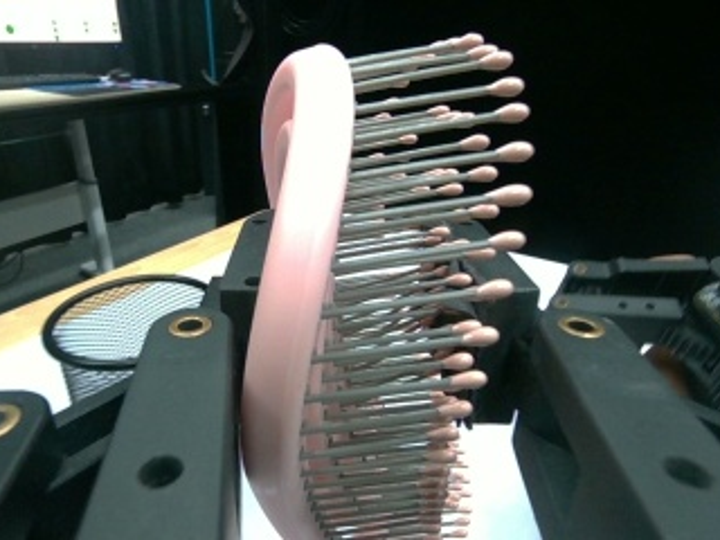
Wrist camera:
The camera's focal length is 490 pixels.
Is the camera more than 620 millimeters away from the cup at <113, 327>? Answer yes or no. no
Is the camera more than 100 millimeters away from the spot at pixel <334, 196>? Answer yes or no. no
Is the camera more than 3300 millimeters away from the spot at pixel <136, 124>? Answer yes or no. no
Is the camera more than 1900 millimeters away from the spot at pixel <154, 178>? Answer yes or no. yes
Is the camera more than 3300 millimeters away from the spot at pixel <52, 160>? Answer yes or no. no
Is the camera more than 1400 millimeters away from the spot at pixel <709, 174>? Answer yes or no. no
